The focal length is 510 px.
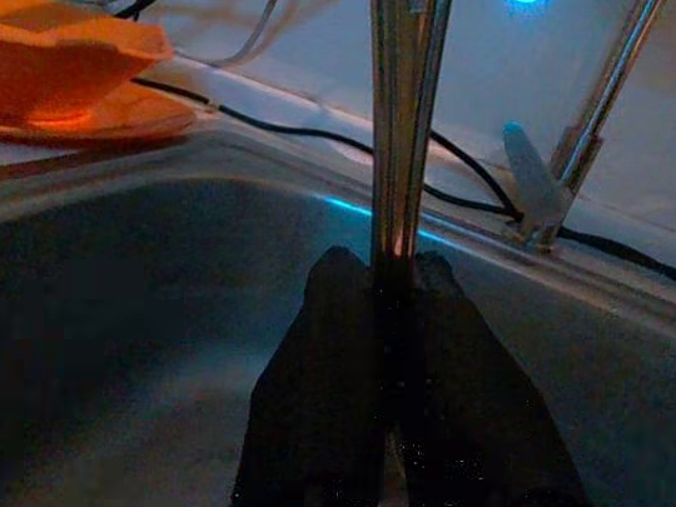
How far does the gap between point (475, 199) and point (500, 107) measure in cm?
7.3

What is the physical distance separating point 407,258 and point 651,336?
29.7 cm

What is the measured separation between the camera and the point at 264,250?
0.356 m

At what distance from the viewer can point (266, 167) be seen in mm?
361

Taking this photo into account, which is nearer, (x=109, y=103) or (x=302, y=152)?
(x=109, y=103)

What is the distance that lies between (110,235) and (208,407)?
0.152 meters

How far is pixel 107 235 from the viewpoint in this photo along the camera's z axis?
271 millimetres

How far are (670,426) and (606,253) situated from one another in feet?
0.425

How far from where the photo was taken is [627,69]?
31.0 centimetres

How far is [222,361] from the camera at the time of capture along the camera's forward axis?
0.374 m

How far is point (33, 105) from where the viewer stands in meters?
0.284

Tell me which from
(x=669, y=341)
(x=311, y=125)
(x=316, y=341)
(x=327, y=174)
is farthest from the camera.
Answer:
(x=311, y=125)

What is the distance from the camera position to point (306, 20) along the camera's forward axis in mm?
407

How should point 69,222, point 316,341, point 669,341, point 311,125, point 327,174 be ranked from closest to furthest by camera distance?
point 316,341 < point 69,222 < point 669,341 < point 327,174 < point 311,125

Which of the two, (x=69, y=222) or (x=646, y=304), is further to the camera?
(x=646, y=304)

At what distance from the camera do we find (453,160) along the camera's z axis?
39.8 centimetres

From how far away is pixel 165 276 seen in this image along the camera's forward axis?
318 mm

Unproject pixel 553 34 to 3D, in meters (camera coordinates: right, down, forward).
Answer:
(0.152, -0.154, 0.344)

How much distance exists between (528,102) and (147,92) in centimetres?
28.7

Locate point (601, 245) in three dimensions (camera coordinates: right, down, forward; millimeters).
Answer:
(206, -6, 390)

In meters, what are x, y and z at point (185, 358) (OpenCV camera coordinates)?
(-0.107, 0.074, 0.359)

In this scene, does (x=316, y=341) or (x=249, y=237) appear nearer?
(x=316, y=341)
